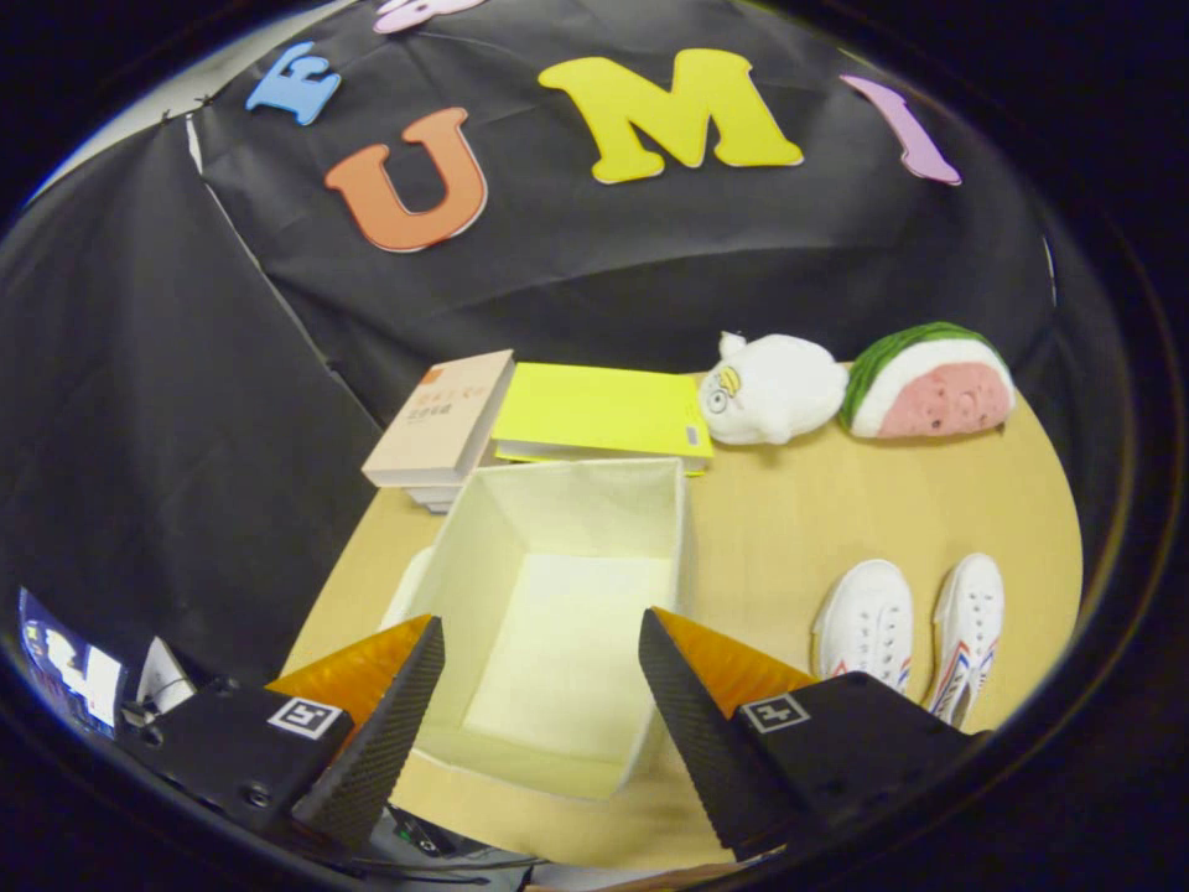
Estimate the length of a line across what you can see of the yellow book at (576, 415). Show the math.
Physical span ≈ 25.7 cm
Endpoints: (502, 409), (705, 426)
Span in pixels = √((705 − 502)² + (426 − 409)²) = 204 px
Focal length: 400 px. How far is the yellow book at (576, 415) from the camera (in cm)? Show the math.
Distance = focal length × physical span / span in pixels = 400 × 25.7 / 204 = 50.4 cm
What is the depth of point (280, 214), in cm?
53.0
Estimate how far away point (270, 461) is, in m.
0.726
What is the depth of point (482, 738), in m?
0.283
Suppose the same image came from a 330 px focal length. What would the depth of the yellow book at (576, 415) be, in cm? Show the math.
Distance = focal length × physical span / span in pixels = 330 × 25.7 / 204 = 41.6 cm
